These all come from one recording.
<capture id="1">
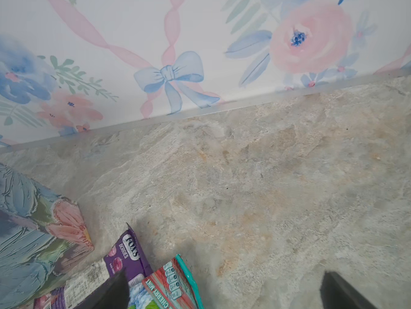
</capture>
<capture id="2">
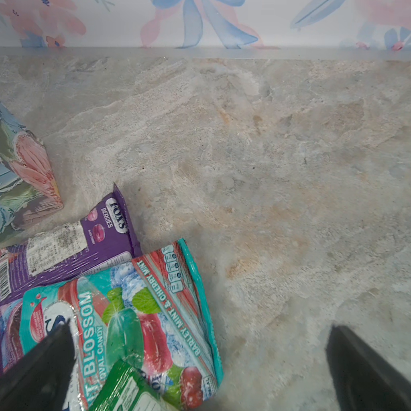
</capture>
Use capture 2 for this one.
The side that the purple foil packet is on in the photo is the left.
